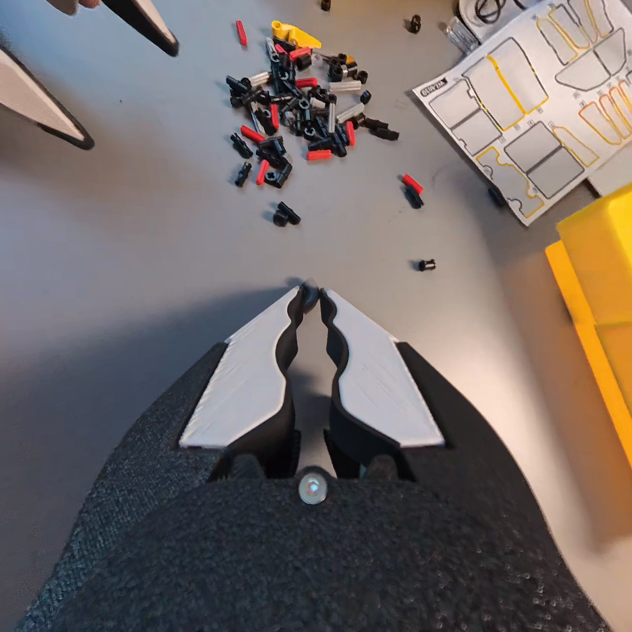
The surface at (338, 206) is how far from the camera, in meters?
0.17 m
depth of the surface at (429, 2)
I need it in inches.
9 in
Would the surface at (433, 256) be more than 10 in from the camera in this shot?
no
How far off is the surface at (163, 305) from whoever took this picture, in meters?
0.15 m
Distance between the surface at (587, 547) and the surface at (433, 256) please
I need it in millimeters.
191 mm
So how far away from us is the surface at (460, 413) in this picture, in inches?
3 in
